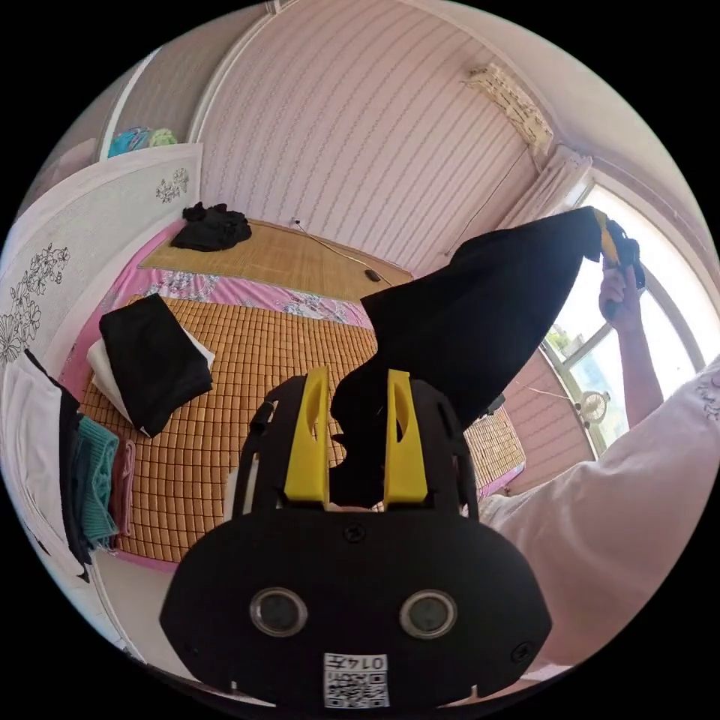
Say the depth of point (396, 269). Use a full sentence.
In this image, the depth of point (396, 269) is roughly 66.2 in.
Depth estimate for point (193, 401), please. Use a full sentence.
Judging by eye, point (193, 401) is 17.0 in from the camera.
Looking at this photo, what's the depth of point (437, 438)? Use a full sentence.
The estimated depth of point (437, 438) from the camera is 3.1 in.
For this image, determine the depth of point (348, 226). Use a full sentence.
Point (348, 226) sits 56.5 in from the camera.
I want to know how far point (352, 300) is from the camera. Use a full sentence.
From where the picture was taken, point (352, 300) is about 41.7 in away.
What is the distance between the camera and point (235, 461)? Use a full sentence.
From where the picture was taken, point (235, 461) is about 16.1 in away.
Work out how far point (396, 269) is from point (412, 440). Use a full sentence.
Point (396, 269) and point (412, 440) are 72.8 in apart.
